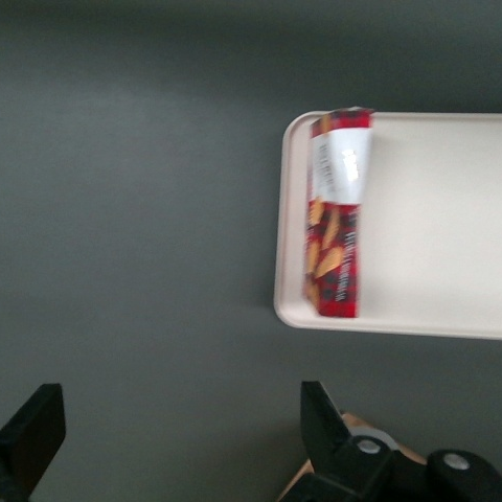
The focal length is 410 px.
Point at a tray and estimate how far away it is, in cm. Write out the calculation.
Pixel: (458, 231)
Opposite edges: (407, 332), (411, 114)
Size in pixels = √((411 - 407)² + (332 - 114)²) = 218 px
Physical size ≈ 26.9 cm
Depth = focal length · physical size / size in pixels = 410 · 26.9 / 218 = 50.6 cm
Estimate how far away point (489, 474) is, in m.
0.09
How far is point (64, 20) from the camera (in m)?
0.50
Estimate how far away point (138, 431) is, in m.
0.58
